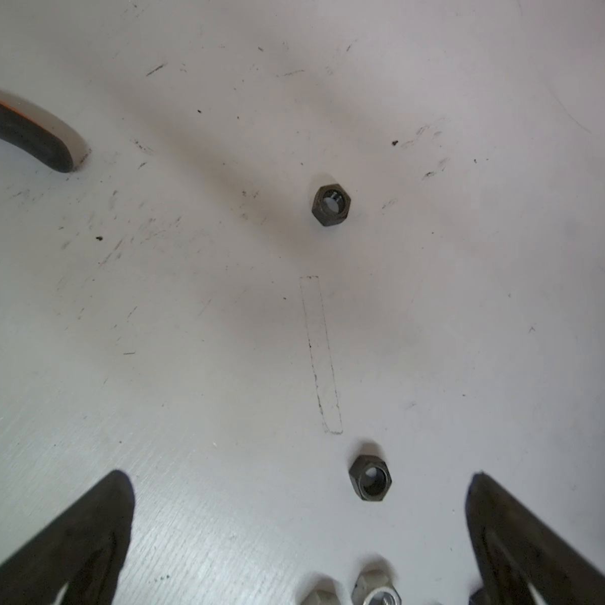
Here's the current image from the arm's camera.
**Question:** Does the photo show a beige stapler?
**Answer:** No.

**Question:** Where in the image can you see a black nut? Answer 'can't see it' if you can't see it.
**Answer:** column 370, row 478

